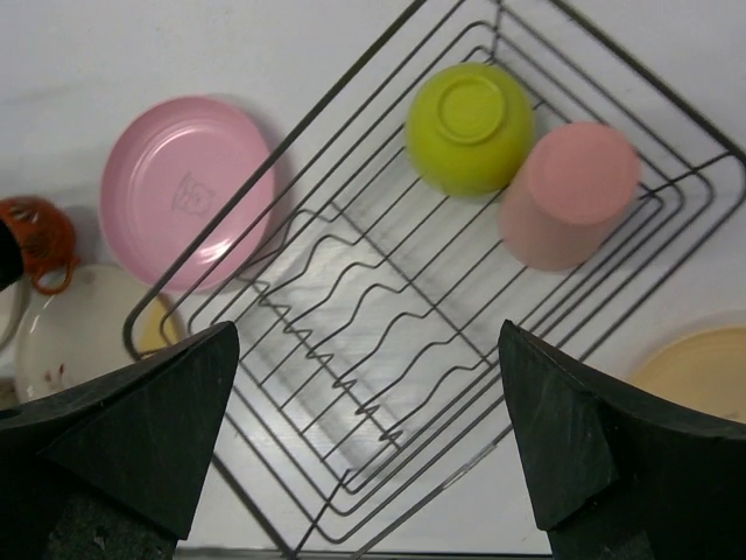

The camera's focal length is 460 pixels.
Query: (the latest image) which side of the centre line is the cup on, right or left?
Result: left
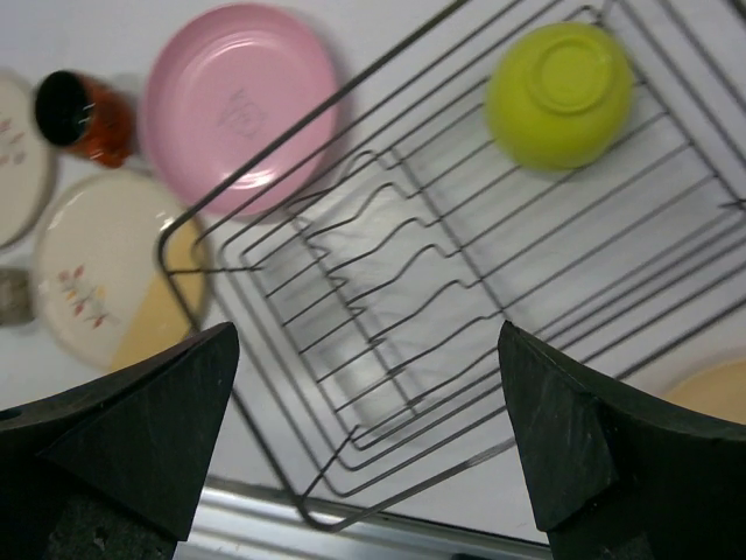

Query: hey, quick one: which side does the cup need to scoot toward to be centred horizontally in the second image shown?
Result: right
